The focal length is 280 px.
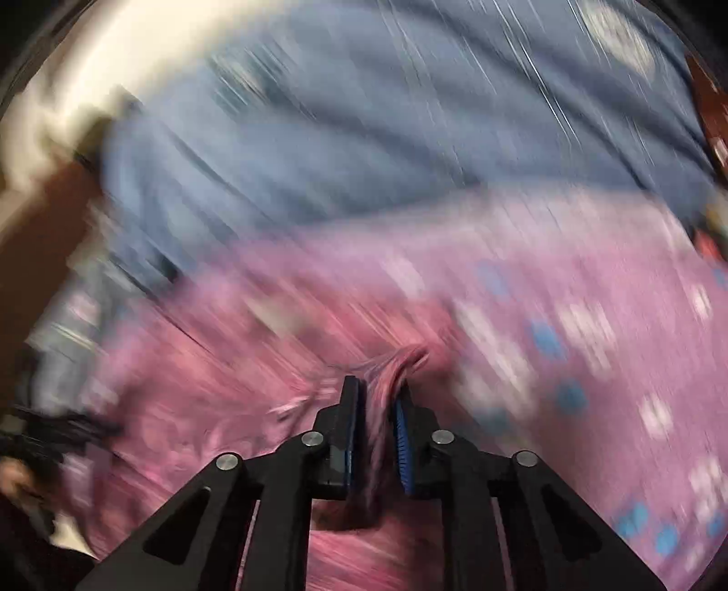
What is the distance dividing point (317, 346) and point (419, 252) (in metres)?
0.130

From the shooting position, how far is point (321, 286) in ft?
0.923

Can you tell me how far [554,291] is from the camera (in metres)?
0.193

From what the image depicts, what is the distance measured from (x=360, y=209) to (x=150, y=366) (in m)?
0.326

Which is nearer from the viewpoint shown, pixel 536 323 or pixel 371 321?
pixel 536 323

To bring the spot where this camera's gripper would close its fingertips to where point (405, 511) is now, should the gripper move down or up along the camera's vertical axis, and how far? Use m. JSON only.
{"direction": "down", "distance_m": 0.067}

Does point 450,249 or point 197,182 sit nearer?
point 450,249

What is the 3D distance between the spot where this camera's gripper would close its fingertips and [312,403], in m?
0.063

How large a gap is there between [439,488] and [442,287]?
0.619 ft

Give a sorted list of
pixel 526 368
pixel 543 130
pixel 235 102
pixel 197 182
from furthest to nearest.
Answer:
pixel 197 182, pixel 235 102, pixel 543 130, pixel 526 368

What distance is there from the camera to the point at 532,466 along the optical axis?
60 mm

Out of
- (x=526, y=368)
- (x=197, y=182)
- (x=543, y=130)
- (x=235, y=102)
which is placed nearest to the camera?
(x=526, y=368)

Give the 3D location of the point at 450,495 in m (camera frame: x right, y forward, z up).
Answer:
(0.021, 0.057, -0.046)

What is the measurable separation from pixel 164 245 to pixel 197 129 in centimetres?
23.8

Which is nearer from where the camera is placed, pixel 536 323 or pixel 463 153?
pixel 536 323

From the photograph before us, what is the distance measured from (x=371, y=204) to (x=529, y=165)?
0.646 ft

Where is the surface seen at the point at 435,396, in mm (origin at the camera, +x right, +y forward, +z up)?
(43, 173, -56)

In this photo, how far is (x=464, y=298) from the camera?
0.221 meters

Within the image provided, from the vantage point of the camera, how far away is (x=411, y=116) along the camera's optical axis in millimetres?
260

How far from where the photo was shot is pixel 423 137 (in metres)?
0.268

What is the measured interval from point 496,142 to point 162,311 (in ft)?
1.627

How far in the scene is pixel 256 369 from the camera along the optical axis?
21.5 centimetres

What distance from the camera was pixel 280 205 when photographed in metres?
0.357

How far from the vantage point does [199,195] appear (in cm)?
38.1

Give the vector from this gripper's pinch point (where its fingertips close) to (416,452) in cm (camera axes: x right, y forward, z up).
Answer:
(1.3, -5.5, -0.5)

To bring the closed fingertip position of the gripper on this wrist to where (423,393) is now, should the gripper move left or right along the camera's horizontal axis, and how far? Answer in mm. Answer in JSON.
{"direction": "right", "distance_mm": 34}

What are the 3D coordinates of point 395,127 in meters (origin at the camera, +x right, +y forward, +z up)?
(0.031, 0.270, 0.209)
